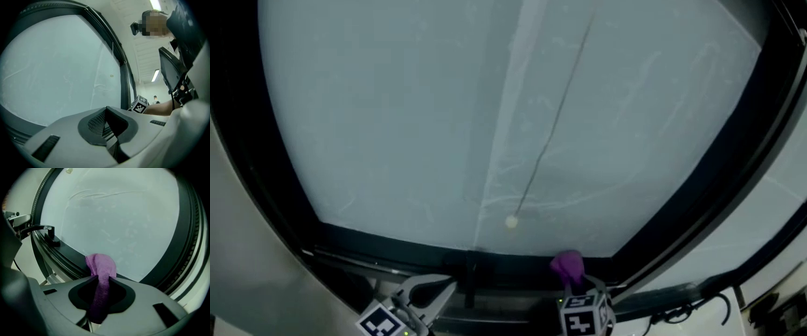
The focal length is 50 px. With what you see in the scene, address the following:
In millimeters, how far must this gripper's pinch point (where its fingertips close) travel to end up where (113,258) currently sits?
62

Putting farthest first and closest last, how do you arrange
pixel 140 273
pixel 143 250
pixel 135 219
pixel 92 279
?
pixel 140 273, pixel 143 250, pixel 135 219, pixel 92 279

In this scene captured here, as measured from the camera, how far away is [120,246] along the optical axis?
0.132m

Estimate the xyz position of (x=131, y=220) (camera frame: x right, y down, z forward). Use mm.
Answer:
(66, -78, 103)

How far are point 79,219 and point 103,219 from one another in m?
0.078

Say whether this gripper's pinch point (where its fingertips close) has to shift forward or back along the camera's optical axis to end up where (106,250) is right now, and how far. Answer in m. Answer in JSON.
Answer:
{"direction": "forward", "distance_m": 0.038}

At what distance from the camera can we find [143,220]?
0.095 meters

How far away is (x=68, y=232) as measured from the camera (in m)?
0.153

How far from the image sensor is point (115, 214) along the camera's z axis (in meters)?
0.107

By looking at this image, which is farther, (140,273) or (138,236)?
(140,273)

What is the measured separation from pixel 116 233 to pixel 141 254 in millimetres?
93

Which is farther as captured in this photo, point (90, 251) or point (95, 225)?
point (90, 251)

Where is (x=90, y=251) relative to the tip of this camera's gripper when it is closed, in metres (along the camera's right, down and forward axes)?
(-0.041, -0.053, 0.051)

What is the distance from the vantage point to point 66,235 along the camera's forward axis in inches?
6.30

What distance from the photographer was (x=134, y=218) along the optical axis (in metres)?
0.100

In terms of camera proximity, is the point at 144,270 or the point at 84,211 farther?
the point at 144,270

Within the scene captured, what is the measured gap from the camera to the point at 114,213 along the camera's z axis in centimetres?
10.7

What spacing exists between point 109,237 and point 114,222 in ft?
0.140

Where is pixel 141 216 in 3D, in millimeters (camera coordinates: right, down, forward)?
(93, -88, 93)

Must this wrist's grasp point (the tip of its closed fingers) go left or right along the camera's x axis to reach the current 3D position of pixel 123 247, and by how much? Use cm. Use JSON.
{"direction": "right", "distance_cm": 5.8}

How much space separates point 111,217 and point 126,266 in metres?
0.151

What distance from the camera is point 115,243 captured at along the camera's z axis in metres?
0.133

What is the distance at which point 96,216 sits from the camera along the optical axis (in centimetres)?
11.8

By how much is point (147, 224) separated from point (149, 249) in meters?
0.071

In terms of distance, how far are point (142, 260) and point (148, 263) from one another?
2.4 cm

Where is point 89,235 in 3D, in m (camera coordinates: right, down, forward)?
(-0.049, -0.049, 0.141)

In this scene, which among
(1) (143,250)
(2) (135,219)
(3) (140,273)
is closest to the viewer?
(2) (135,219)
